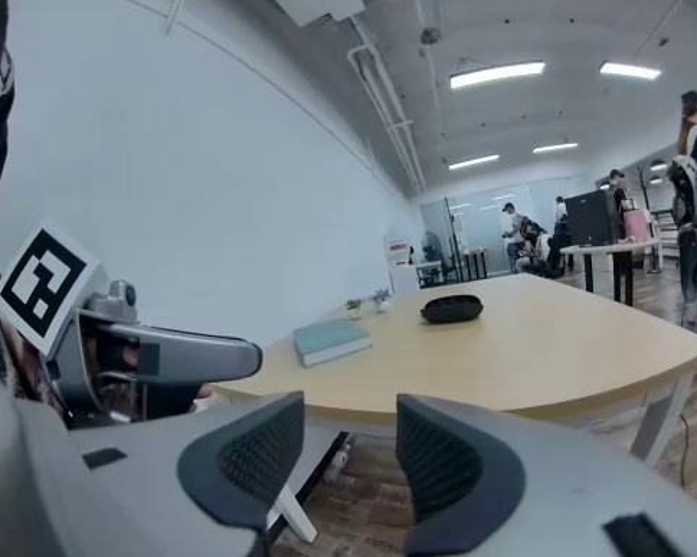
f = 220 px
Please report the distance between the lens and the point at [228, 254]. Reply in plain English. Depth: 69 cm.
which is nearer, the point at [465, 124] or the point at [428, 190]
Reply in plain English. The point at [465, 124] is in front.
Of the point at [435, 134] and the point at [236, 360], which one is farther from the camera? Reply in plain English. The point at [435, 134] lies farther out.
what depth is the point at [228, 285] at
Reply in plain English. Around 67 cm.
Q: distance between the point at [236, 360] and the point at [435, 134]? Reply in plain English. 579 cm or so.
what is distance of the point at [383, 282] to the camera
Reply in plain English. Close to 229 cm.
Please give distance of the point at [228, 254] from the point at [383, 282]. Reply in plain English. approx 179 cm
